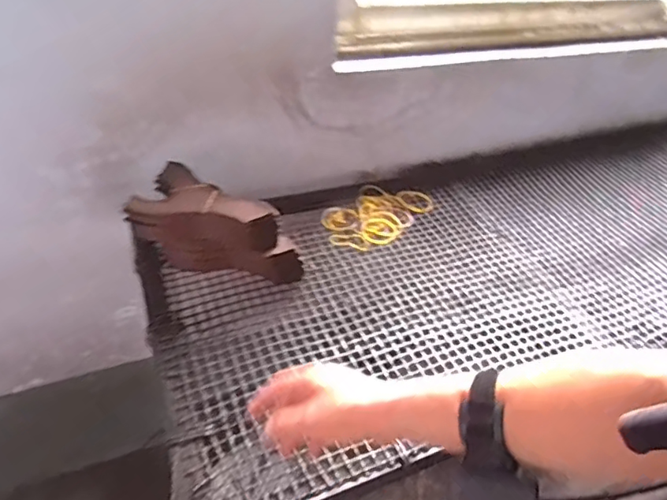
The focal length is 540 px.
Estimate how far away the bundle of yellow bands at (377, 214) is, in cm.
108.9
